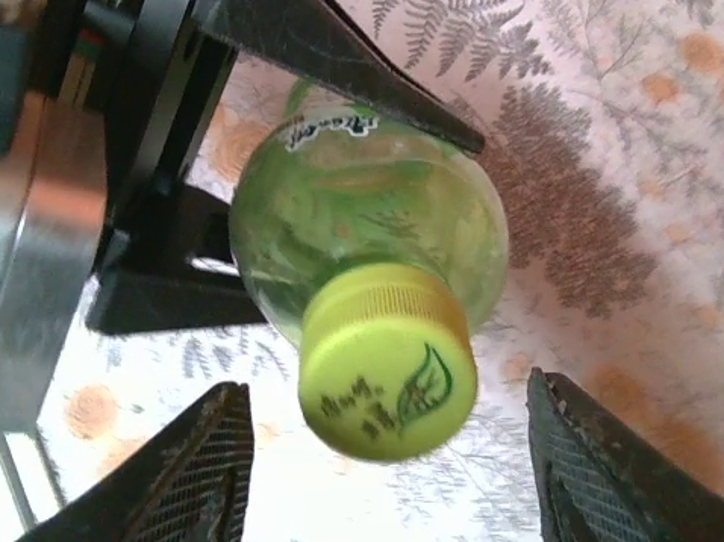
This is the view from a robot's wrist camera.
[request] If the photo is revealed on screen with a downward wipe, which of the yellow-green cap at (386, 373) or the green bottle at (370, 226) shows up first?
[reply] The green bottle.
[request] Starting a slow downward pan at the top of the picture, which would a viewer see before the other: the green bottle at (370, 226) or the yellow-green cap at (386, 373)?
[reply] The green bottle.
